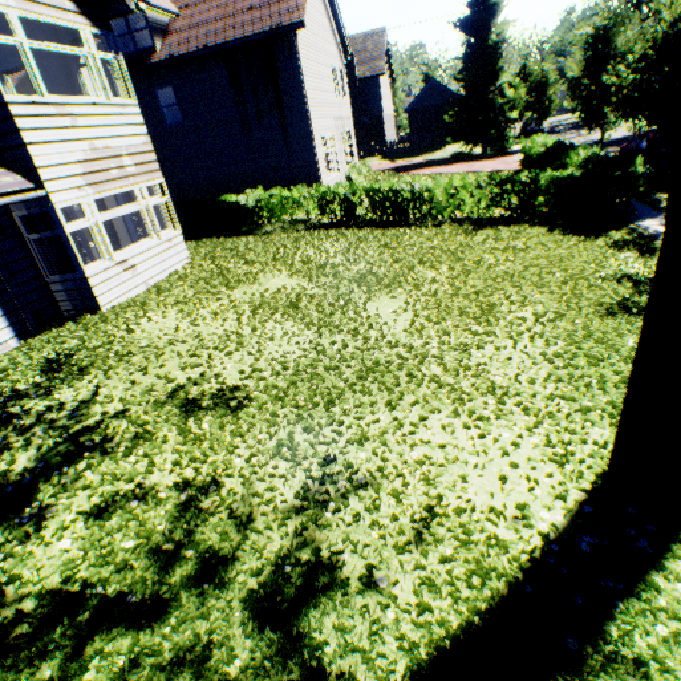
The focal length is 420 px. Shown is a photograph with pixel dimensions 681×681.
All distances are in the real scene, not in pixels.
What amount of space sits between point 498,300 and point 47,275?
10.3 meters

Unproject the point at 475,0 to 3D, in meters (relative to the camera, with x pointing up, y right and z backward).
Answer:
(25.87, 10.33, -33.32)

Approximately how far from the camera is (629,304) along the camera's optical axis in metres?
8.69

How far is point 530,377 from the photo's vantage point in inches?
253

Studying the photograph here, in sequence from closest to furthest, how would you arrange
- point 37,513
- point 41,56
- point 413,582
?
point 413,582 < point 37,513 < point 41,56

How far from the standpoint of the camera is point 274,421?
18.9 ft

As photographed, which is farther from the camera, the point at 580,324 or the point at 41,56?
the point at 41,56

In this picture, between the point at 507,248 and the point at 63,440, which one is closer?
the point at 63,440

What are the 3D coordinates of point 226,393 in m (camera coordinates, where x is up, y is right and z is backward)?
(-0.83, -1.77, -6.53)

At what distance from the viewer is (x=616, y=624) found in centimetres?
336

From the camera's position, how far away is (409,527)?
13.9ft

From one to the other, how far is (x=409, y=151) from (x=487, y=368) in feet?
134

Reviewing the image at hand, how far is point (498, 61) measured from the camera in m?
33.5

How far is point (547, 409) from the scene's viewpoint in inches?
232

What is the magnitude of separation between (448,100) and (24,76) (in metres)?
34.5

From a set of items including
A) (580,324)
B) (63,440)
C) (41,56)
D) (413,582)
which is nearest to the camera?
(413,582)

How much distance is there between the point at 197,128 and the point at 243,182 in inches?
124

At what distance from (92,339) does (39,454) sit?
3.68 meters

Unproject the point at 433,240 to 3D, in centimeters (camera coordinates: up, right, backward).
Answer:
(318, 299, -1380)

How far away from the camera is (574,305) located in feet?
28.6

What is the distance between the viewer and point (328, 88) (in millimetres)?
22509

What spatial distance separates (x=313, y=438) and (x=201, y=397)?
2057mm

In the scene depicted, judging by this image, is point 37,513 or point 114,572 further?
point 37,513
